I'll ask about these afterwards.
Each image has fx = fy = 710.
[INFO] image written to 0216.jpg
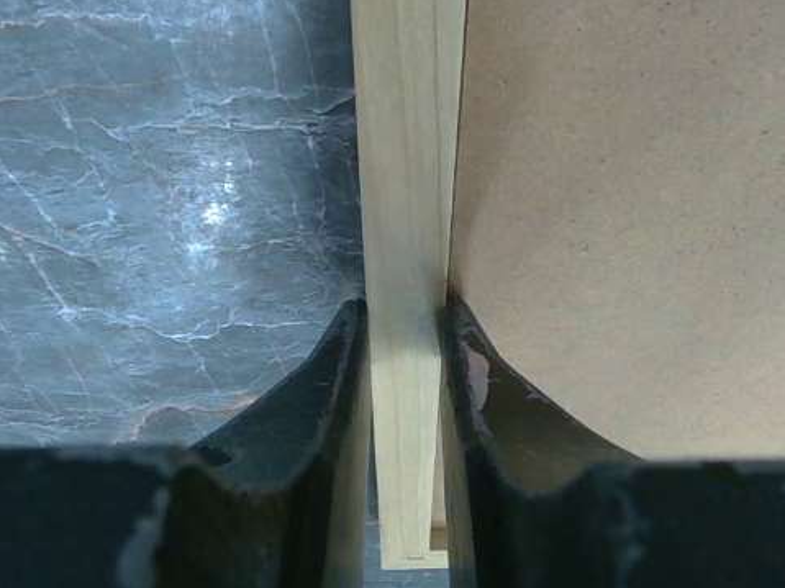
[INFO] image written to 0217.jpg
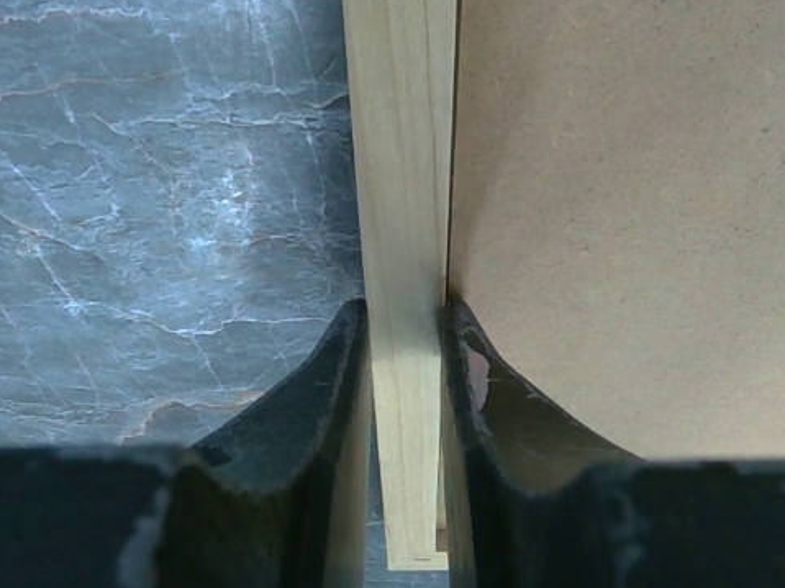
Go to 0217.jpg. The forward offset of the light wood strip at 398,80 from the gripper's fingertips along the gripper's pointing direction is 0.009 metres.
